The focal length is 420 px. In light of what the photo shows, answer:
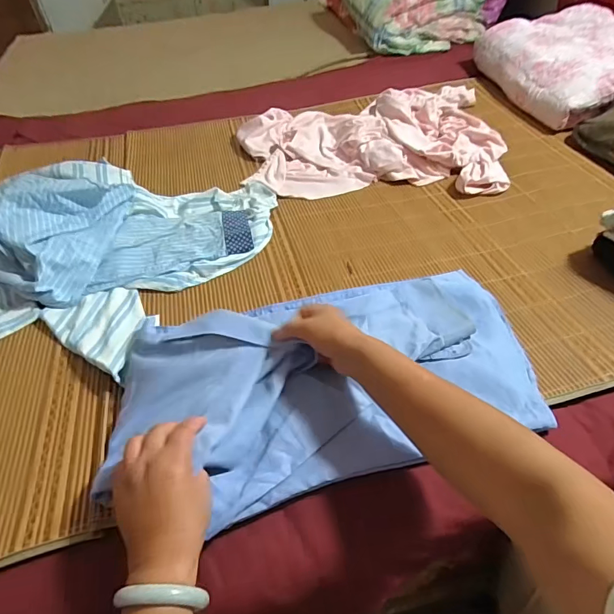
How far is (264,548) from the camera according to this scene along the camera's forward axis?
1.395ft

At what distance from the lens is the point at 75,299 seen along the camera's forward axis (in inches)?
25.90

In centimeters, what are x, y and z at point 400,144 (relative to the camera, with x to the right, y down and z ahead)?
(20.4, -35.5, 92.3)

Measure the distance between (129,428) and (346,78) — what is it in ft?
4.05

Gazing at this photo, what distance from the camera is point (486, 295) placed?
0.64 meters

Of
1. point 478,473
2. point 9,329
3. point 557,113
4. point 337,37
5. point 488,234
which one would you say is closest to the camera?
point 478,473

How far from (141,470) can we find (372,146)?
0.80 m

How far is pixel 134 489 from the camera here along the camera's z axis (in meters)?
0.38

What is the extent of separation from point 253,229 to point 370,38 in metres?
1.01

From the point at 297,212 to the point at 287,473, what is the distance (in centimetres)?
52.8

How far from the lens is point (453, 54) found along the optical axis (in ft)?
4.41

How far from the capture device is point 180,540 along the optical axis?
1.181ft

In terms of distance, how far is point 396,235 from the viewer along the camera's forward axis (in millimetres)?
770

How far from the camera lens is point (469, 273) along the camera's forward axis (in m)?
0.70

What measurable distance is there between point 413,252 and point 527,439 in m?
0.45

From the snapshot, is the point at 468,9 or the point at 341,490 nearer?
the point at 341,490

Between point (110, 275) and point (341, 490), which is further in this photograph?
point (110, 275)

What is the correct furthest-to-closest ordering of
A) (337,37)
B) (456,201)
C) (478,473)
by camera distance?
1. (337,37)
2. (456,201)
3. (478,473)

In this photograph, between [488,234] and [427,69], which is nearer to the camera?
[488,234]

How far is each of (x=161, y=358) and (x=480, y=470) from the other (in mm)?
375

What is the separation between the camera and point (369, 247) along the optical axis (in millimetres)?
749

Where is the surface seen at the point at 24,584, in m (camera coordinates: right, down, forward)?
(-0.271, 0.266, 0.407)

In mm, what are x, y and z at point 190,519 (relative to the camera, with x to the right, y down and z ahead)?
(-102, 186, 372)
